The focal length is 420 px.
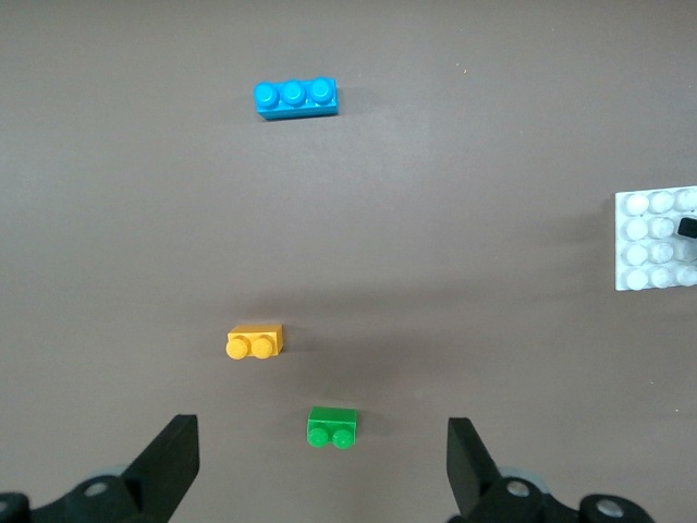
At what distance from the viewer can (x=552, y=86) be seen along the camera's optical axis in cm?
51.7

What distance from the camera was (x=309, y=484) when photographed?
0.60 metres

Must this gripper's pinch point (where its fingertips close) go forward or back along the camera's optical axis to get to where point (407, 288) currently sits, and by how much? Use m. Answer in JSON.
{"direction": "forward", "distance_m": 0.392}

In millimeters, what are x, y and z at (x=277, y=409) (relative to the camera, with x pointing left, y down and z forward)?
(104, 198, 585)

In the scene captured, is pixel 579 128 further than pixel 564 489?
No

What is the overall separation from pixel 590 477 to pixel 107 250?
73.6 centimetres

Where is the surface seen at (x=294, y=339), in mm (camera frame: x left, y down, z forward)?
(77, 99, 569)

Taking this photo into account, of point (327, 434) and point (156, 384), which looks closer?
point (327, 434)

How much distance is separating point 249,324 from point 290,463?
0.689 feet

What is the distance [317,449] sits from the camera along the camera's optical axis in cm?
59.2

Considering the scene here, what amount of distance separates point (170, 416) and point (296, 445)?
18.2 cm

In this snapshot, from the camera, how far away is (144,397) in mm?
587

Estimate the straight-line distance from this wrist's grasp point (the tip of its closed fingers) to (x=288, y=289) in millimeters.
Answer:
404

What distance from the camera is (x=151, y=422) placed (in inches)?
23.30

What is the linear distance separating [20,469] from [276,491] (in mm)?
372

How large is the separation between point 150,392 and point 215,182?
306 mm

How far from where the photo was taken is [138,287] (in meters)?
0.56

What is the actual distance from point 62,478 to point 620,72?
932 mm

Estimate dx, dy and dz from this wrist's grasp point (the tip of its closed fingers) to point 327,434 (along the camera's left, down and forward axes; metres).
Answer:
(0.021, 0.153, 0.377)

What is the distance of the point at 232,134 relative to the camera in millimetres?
533

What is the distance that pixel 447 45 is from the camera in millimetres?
513

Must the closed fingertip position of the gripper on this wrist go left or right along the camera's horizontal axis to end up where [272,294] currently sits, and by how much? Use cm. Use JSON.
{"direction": "left", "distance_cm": 9.5}

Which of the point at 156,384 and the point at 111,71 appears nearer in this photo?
the point at 111,71

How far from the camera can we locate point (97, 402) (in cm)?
58.9

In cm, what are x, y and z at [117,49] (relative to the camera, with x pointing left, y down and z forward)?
(29.3, -27.0, 52.1)
